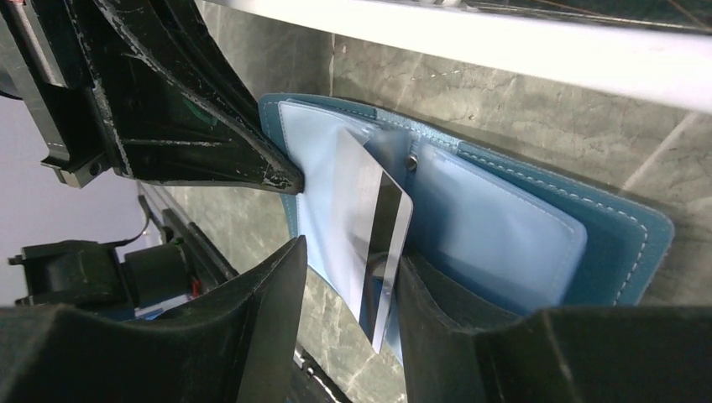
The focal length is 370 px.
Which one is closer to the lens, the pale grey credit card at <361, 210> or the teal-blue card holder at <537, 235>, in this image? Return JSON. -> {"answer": "teal-blue card holder"}
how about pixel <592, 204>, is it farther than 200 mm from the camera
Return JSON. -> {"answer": false}
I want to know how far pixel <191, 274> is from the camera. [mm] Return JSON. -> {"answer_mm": 402}
